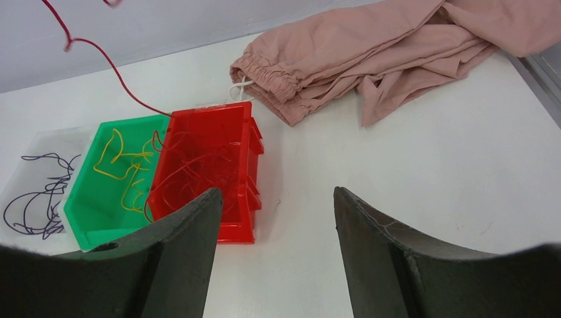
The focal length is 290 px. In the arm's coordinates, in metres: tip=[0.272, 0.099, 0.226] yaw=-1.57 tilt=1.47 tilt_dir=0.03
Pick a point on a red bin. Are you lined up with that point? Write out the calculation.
Red bin: pixel (246, 132)
Where the gripper would land if lowered straight down: (322, 275)
Gap right in the picture ≈ -0.074 m
Gap up in the picture ≈ 0.157 m
Picture right, in the arm's axes = (cos(yaw), sin(yaw)) = (cos(-1.57), sin(-1.57)) = (0.001, -1.000)
Picture up, in the arm's axes = (-sin(yaw), cos(yaw)) = (1.000, 0.001)
Move = gap right × picture right + gap up × picture up = -0.074 × (0.001, -1.000) + 0.157 × (1.000, 0.001) = (0.157, 0.074) m
New position = tip + move = (0.272, 0.099) + (0.157, 0.074) = (0.429, 0.173) m
Length of the move = √(0.157² + 0.074²) = 0.174 m
Lined up (within 0.02 m)? 0.174 ≥ 0.02, so no
